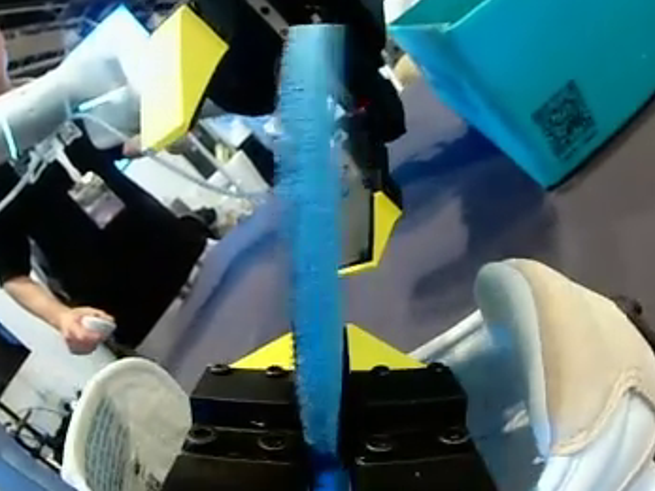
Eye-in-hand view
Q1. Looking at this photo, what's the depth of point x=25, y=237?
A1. Approximately 76.8cm.

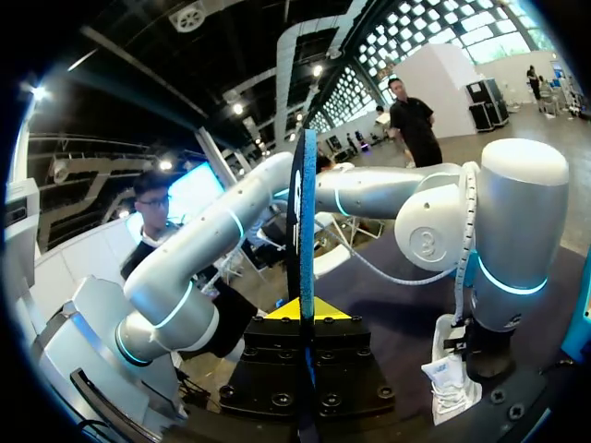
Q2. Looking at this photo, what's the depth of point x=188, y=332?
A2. Approximately 24.5cm.

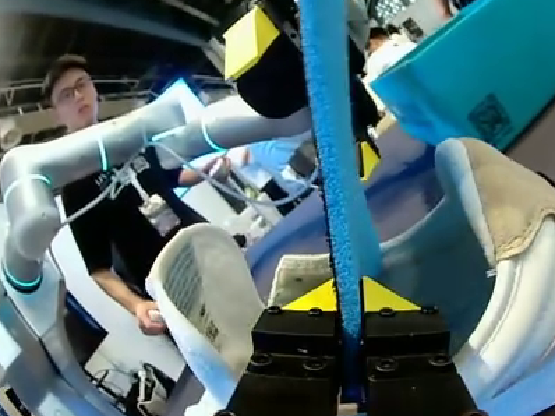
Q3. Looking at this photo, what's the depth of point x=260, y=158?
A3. Approximately 339.0cm.

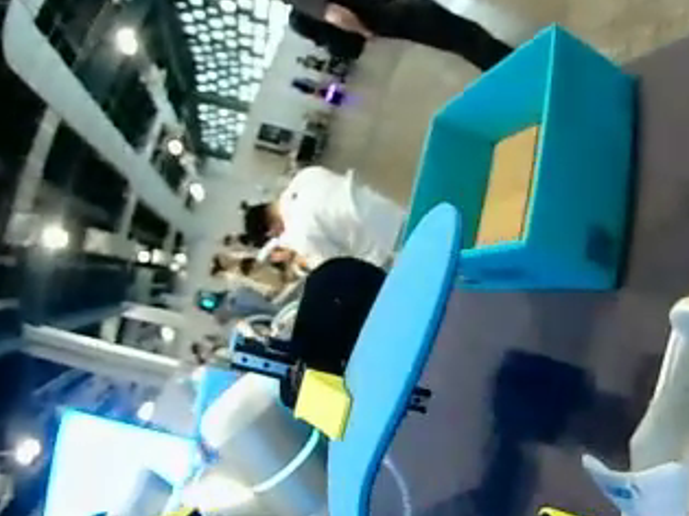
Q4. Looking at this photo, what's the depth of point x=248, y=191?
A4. Approximately 741.8cm.

